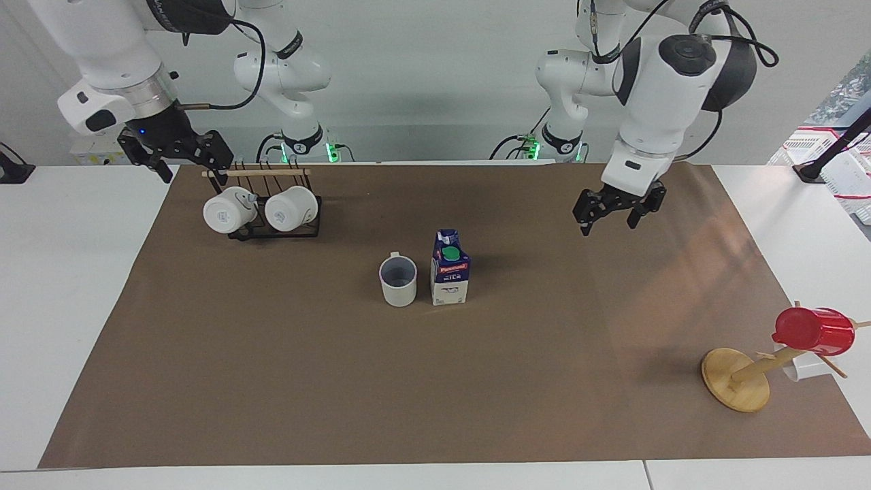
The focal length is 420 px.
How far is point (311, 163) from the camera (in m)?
1.335
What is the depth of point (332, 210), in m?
1.136
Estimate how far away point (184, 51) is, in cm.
155.8
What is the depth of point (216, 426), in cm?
81.1
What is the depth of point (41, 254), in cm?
103.1
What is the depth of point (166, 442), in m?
0.794
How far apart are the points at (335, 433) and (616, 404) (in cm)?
56.6
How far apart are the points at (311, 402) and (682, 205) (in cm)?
108.6
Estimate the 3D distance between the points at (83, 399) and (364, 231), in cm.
67.5
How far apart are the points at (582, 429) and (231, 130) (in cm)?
180.2
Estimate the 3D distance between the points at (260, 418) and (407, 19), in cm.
136.3
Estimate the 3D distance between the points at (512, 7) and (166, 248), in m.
1.351
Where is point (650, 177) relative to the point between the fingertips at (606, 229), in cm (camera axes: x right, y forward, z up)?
-1.7, -19.3, 6.5
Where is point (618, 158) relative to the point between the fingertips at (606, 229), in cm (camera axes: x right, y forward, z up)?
-5.3, -17.3, 9.7
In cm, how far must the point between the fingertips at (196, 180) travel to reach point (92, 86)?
21.9
